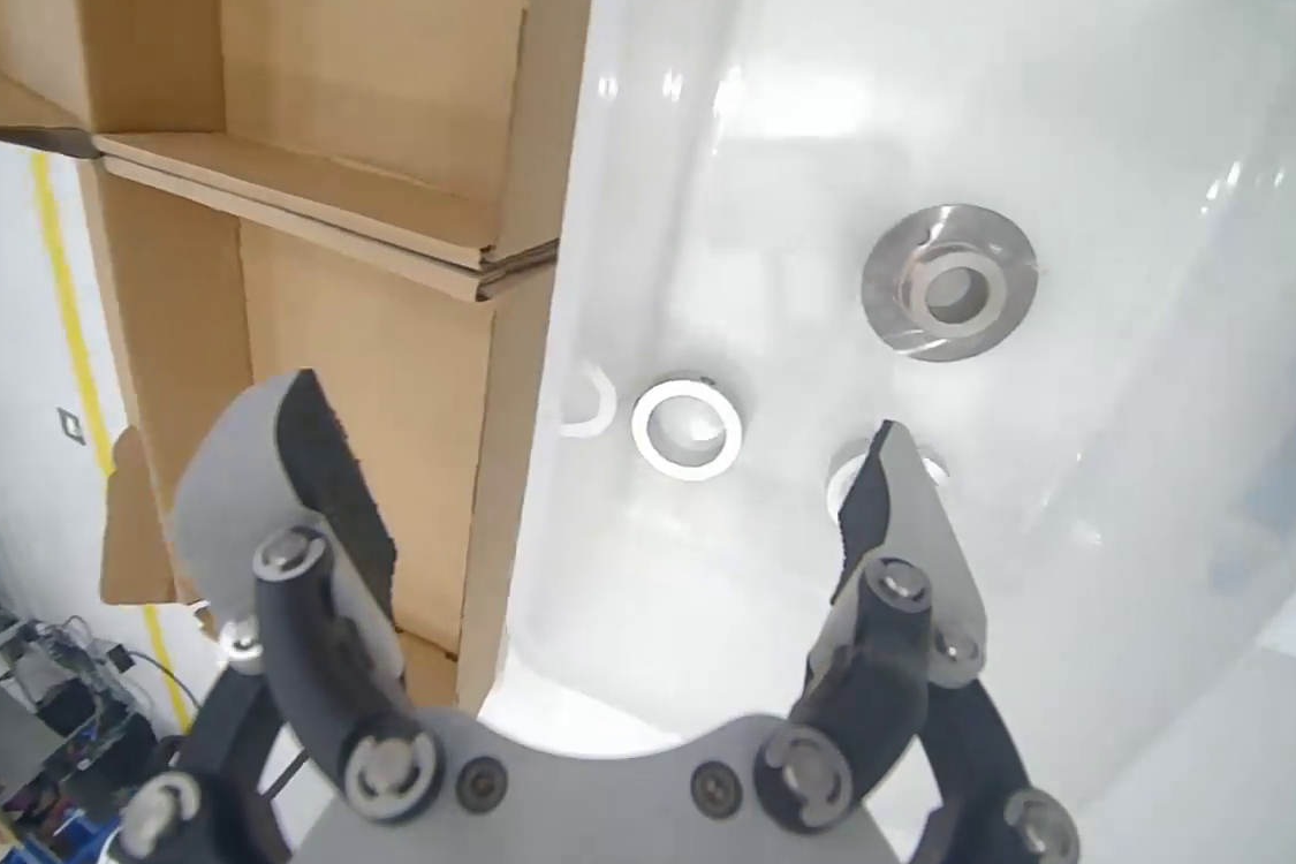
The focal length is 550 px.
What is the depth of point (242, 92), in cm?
27.3
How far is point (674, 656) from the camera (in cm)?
32.0
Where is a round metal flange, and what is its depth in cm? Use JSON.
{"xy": [952, 278], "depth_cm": 18.1}
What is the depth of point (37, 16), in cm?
24.3
